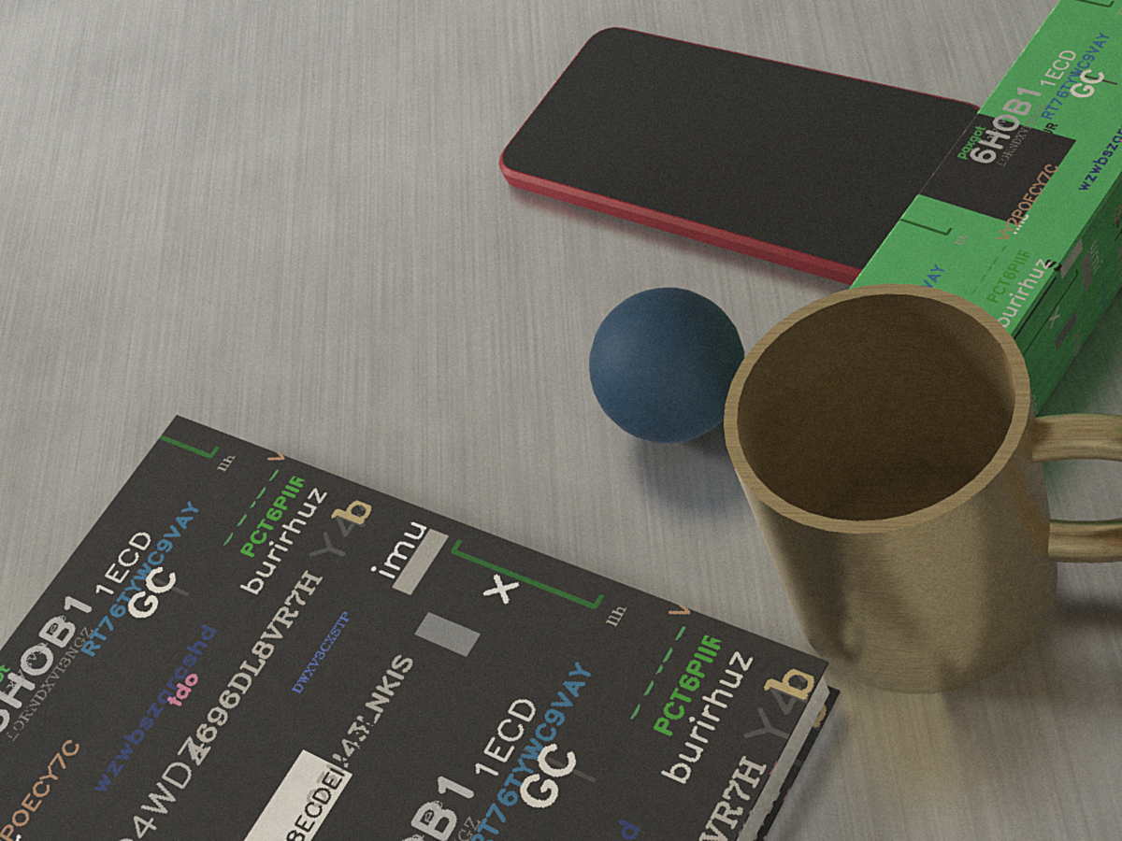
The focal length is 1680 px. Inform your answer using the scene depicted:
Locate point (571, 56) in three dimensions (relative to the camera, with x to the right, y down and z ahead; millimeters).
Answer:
(4, -126, 579)

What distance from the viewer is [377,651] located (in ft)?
1.45

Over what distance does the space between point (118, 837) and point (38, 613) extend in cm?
8.3

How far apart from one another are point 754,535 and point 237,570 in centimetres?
14.5

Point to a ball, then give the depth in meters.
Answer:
(665, 364), 0.438 meters

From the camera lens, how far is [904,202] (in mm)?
484

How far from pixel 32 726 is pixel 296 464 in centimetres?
10.2

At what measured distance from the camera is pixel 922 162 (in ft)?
1.61

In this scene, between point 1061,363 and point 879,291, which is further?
point 1061,363

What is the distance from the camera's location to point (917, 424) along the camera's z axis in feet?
1.38

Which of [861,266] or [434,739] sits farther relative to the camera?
[861,266]

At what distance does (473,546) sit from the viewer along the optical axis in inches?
17.74

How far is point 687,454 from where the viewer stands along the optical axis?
0.47 m

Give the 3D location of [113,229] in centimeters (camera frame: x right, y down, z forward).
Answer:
(-16.1, -6.9, 60.2)

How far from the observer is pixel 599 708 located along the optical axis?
0.41m

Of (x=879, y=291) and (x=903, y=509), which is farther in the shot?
(x=903, y=509)

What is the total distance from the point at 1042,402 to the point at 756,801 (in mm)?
134

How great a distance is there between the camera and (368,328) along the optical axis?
0.53 metres
